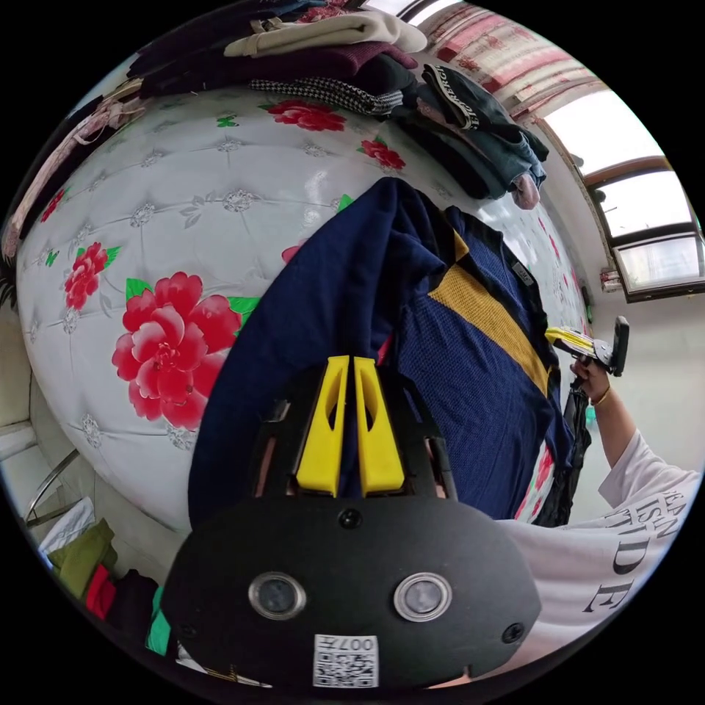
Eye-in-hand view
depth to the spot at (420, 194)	8 in
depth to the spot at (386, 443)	3 in
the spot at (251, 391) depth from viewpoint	6 in
